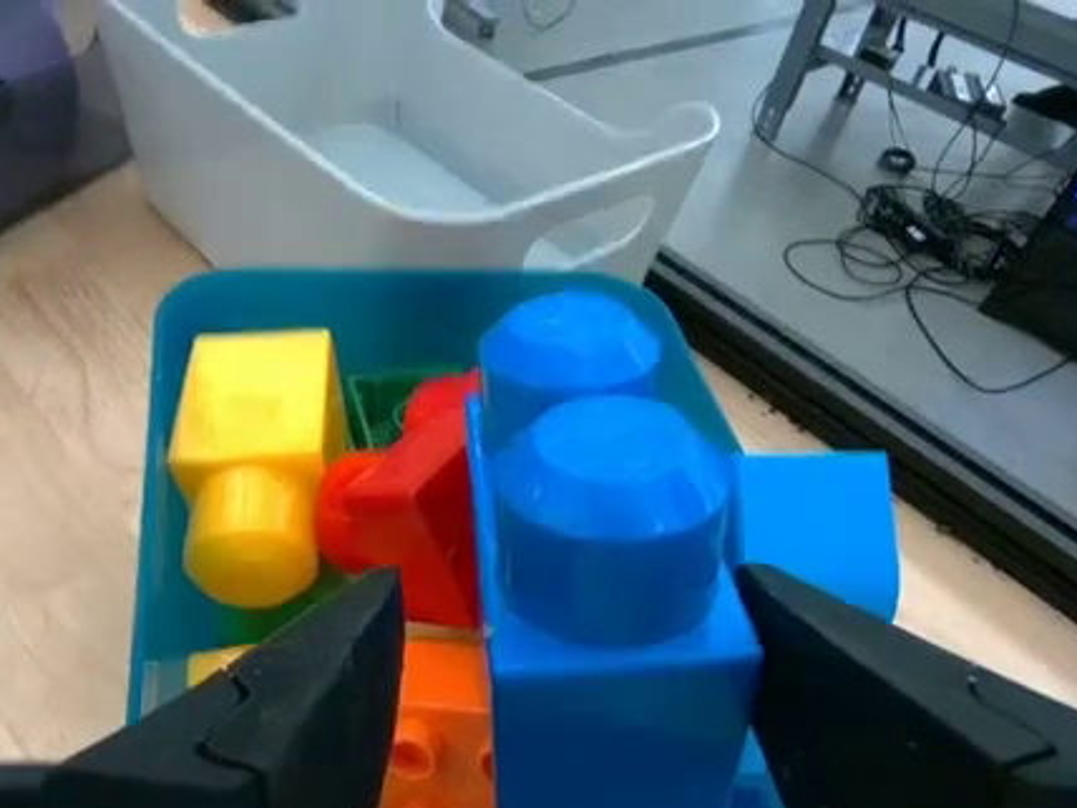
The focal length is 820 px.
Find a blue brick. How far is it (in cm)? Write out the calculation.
Location: (620, 701)
Edge pixels: (485, 631), (744, 610)
Size in the image = √((744 - 485)² + (631 - 610)²) = 260 px
Physical size ≈ 3.0 cm
Depth = focal length · physical size / size in the image = 820 · 3.0 / 260 = 9.5 cm
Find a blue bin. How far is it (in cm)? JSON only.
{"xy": [408, 318], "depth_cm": 21.3}
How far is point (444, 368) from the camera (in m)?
0.222
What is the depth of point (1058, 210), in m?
1.929
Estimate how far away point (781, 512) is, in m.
0.138
